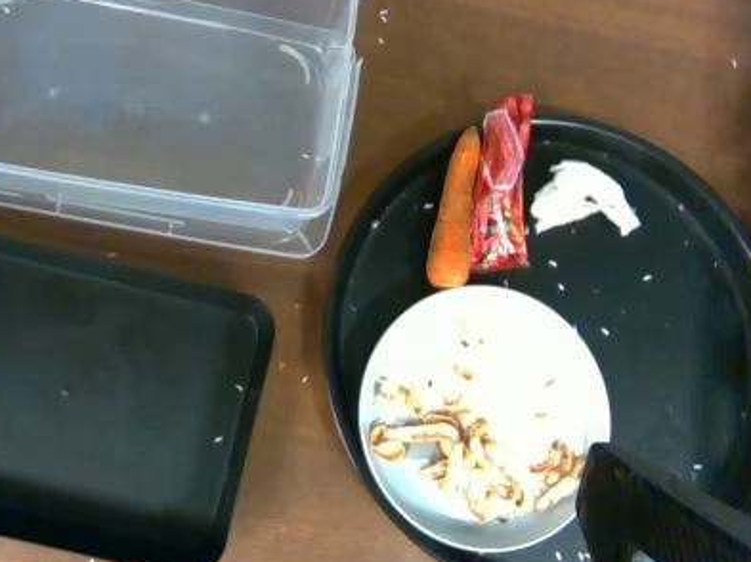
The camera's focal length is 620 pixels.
Query: how far ahead of the gripper tips is the bowl at 536,348 along its axis
Answer in m.
Result: 0.318 m
Query: Figure out whether the bowl at 536,348 lies left or right of the hand.
Result: right
